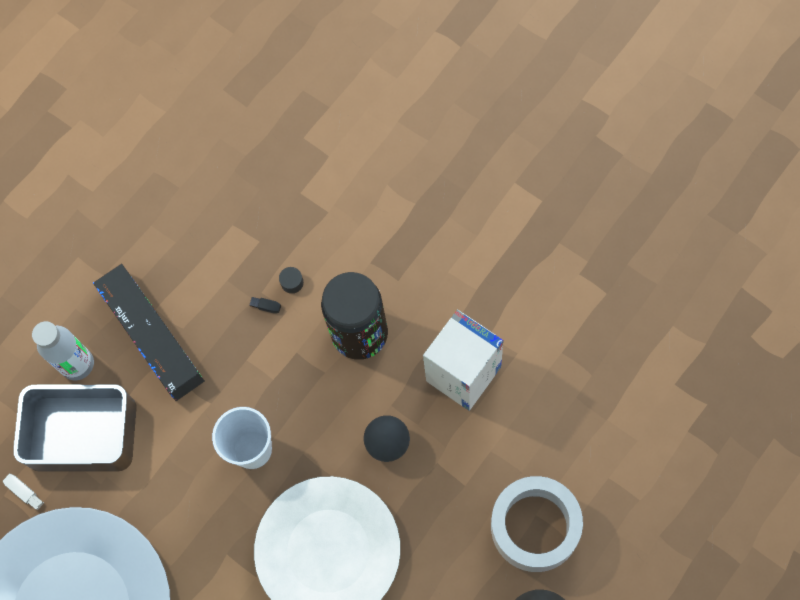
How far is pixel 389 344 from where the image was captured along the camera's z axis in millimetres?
1621

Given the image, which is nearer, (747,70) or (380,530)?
(380,530)

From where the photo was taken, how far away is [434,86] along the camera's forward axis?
1.736 m

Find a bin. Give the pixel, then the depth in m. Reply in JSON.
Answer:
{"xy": [75, 428], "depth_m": 1.604}

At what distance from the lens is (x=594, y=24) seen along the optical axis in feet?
5.755

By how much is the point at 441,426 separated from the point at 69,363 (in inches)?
18.35

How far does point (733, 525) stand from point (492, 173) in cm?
54.5

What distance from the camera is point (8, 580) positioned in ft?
5.054

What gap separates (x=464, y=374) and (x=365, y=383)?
17.4 cm

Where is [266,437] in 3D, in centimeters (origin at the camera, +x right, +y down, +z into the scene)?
(-16.5, 17.0, 157.3)

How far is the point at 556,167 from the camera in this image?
1.688 m

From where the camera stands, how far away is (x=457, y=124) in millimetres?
1716

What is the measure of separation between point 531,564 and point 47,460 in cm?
59.5

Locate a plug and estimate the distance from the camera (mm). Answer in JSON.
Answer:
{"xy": [22, 491], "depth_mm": 1572}

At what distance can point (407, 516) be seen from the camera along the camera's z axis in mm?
1549

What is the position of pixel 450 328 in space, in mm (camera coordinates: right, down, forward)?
(60, 34, 1499)

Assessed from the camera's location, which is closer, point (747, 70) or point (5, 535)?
point (5, 535)

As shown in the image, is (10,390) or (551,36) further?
(551,36)

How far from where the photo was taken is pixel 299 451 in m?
1.582
